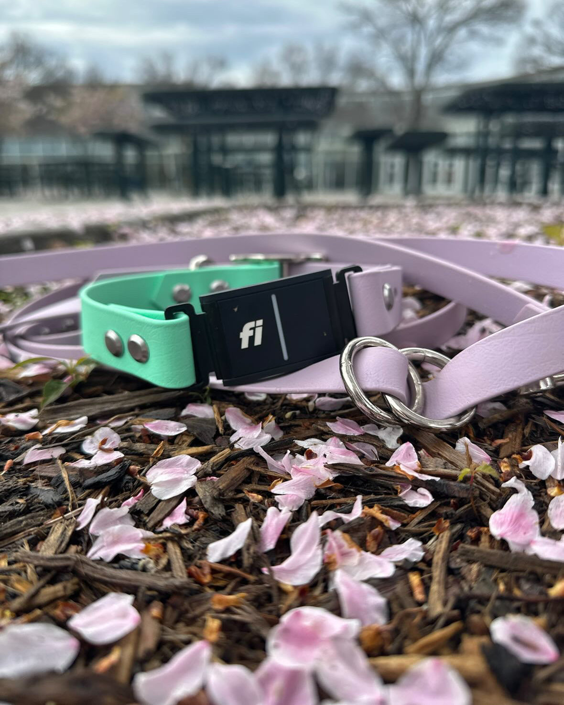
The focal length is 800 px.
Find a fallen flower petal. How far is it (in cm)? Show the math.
Pixel: (307, 636)
Edge pixels: (266, 650), (356, 620)
Size in pixels = √((356 - 266)² + (650 - 620)²) = 95 px
Actual size ≈ 1.9 cm
Distance from the camera = focal length × actual size / size in pixels = 800 × 1.9 / 95 = 16.0 cm
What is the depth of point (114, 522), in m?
0.19
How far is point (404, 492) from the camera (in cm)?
19.9
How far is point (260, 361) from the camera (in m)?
0.23
